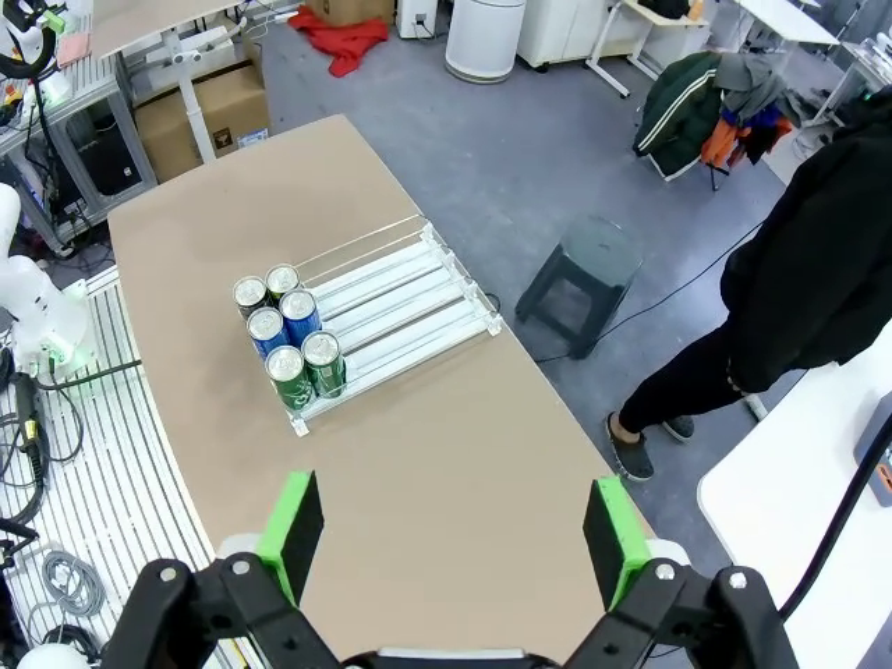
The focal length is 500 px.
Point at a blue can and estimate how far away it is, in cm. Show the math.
Location: (298, 310)
Edges: (284, 321), (317, 310)
Apparent size = √((317 − 284)² + (321 − 310)²) = 35 px
Physical size ≈ 4.9 cm
Distance from the camera = focal length × physical size / apparent size = 500 × 4.9 / 35 = 70.0 cm
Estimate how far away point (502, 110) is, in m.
2.457
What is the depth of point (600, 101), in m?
2.621
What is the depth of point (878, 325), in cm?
66.4
